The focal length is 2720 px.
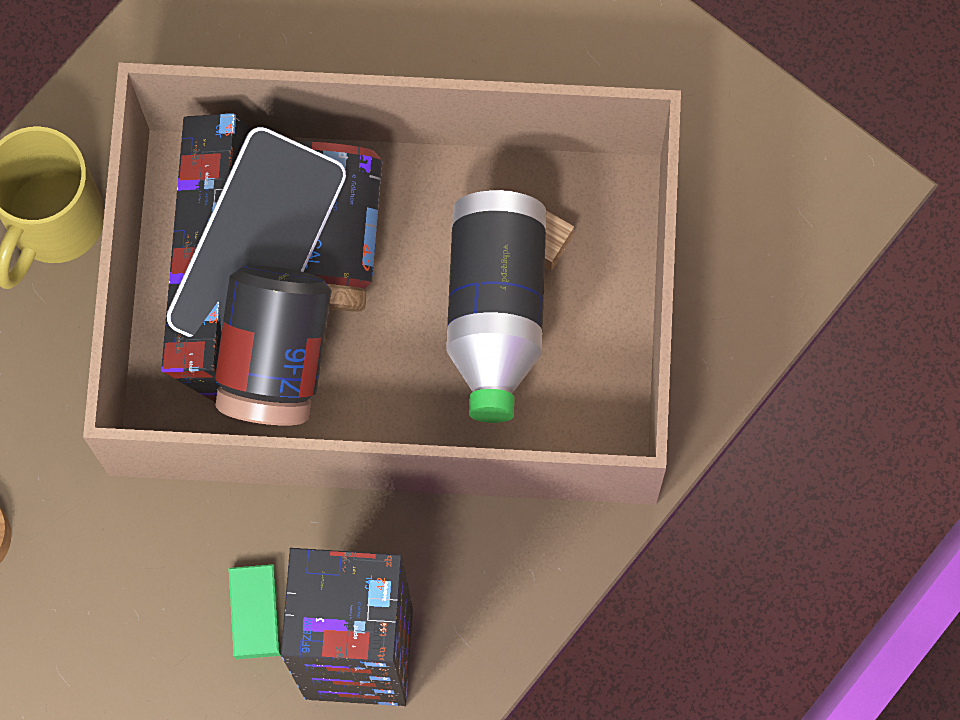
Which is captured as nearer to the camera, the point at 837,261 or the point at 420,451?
the point at 420,451

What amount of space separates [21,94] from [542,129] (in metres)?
1.052

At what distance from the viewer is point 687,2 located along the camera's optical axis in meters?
1.974

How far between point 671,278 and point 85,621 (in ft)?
1.526

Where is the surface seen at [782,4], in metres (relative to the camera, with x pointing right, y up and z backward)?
(0.314, 0.369, -2.829)

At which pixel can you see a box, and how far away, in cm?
[348, 626], 165.0 cm

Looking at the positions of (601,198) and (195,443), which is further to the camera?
(601,198)

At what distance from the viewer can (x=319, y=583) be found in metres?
1.656

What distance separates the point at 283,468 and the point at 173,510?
0.099 metres

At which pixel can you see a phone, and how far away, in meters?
(258, 221), 1.813 meters

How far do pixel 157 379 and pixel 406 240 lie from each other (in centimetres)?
20.1

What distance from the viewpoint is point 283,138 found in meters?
1.810

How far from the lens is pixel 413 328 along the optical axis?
1.912 m

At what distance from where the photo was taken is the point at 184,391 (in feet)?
6.239

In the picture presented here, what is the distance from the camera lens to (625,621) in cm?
266.9

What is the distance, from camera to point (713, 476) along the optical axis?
106.48 inches

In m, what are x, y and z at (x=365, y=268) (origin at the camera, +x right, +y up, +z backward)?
(-0.078, 0.062, -1.849)

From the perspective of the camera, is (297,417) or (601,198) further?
(601,198)

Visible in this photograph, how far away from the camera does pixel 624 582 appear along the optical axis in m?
2.679
